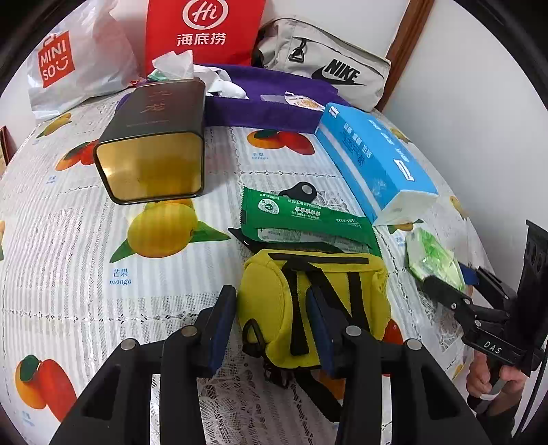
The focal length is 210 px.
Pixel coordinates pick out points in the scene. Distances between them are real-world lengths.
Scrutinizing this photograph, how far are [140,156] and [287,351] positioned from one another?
0.143 m

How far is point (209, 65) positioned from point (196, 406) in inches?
17.95

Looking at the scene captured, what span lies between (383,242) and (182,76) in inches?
11.92

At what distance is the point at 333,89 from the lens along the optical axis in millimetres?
349

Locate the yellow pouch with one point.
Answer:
[343, 291]

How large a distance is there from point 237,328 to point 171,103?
165 millimetres

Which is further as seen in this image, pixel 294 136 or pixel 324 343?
pixel 294 136

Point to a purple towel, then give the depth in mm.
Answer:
[262, 114], 223 mm

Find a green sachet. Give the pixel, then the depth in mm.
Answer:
[308, 219], 164 mm

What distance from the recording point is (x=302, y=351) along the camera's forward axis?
0.093 m

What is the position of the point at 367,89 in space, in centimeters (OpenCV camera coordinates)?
(23.8, -36.6, 38.0)

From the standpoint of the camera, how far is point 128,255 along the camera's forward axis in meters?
0.120

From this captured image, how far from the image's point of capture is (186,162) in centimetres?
12.9

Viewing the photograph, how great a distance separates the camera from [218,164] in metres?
0.186

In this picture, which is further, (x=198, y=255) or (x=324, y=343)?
(x=198, y=255)

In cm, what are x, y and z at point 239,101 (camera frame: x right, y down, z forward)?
(-3.5, -15.6, 20.2)

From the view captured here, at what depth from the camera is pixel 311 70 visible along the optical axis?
339 mm

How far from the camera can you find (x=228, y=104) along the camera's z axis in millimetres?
201

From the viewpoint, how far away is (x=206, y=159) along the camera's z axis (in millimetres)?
187

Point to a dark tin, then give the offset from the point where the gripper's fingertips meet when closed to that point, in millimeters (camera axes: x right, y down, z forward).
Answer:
(154,140), offset (-71, -95, -25)

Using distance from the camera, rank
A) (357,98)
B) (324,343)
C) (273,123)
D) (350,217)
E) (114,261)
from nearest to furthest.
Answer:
(324,343) < (114,261) < (350,217) < (273,123) < (357,98)
